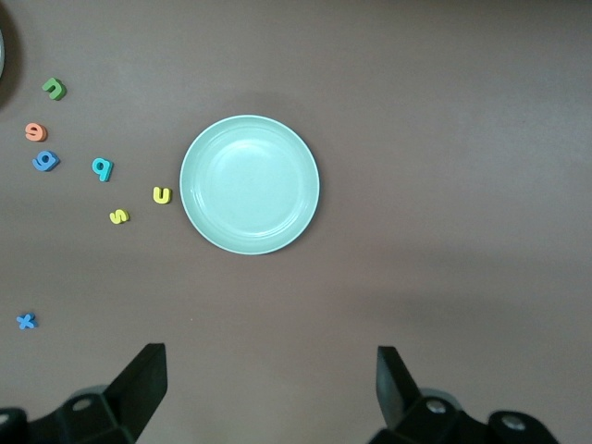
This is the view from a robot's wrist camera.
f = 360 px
Operator: is the surface at [517, 295] further away than 10 inches from cam
(A) No (B) Yes
Robot: B
Operator: is the surface at [566, 414] further away than 14 inches from cam
(A) No (B) Yes
Robot: B
Operator: is the surface at [256, 188] further away than 48 inches from cam
(A) Yes (B) No
Robot: B
Operator: is the surface at [108, 252] further away than 40 inches from cam
(A) Yes (B) No
Robot: B
